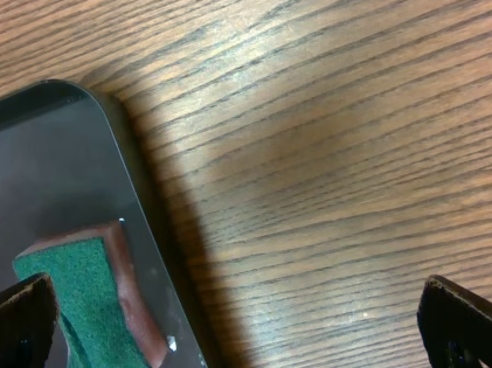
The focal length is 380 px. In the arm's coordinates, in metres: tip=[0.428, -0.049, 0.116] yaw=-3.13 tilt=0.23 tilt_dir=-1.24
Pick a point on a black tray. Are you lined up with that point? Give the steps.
Black tray: at (25, 171)
Spot straight below the gripper: (253, 174)
Offset right in the image ≈ -0.135 m
Offset up in the image ≈ -0.001 m
Image right, in the arm's axes = (cos(yaw), sin(yaw)) = (cos(-3.13), sin(-3.13)) = (-1.000, -0.012)
Image up, in the arm's axes = (-sin(yaw), cos(yaw)) = (0.012, -1.000)
Move = offset right × image right + offset up × image up = -0.135 × (-1.000, -0.012) + (-0.001) × (0.012, -1.000) = (0.135, 0.003) m
Goal = tip + move = (0.428, -0.049) + (0.135, 0.003) = (0.563, -0.046) m
Distance to move = √(0.135² + 0.003²) = 0.135 m
Lined up (within 0.02 m)? 0.135 ≥ 0.02, so no
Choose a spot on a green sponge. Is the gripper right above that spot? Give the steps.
Green sponge: at (103, 346)
Spot straight below the gripper: (253, 174)
Offset right in the image ≈ -0.082 m
Offset up in the image ≈ -0.094 m
Image right, in the arm's axes = (cos(yaw), sin(yaw)) = (cos(-3.13), sin(-3.13)) = (-1.000, -0.012)
Image up, in the arm's axes = (-sin(yaw), cos(yaw)) = (0.012, -1.000)
Move = offset right × image right + offset up × image up = -0.082 × (-1.000, -0.012) + (-0.094) × (0.012, -1.000) = (0.081, 0.095) m
Goal = tip + move = (0.428, -0.049) + (0.081, 0.095) = (0.509, 0.046) m
Distance to move = √(0.081² + 0.095²) = 0.125 m
Lined up (within 0.02 m)? 0.125 ≥ 0.02, so no
